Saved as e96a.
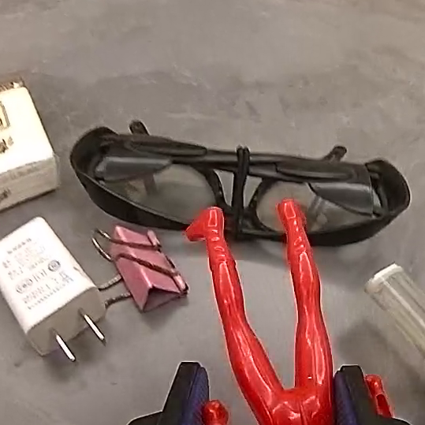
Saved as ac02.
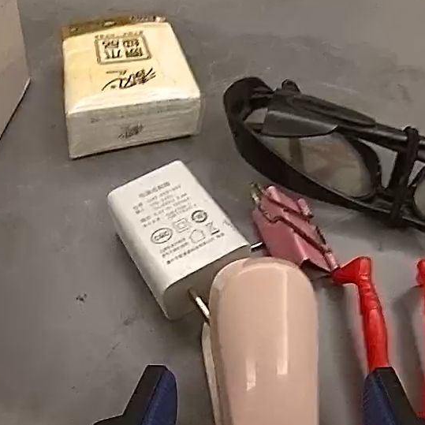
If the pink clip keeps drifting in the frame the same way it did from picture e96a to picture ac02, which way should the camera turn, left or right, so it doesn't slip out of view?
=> right
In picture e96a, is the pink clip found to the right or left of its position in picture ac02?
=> left
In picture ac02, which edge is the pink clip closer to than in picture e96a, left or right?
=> right
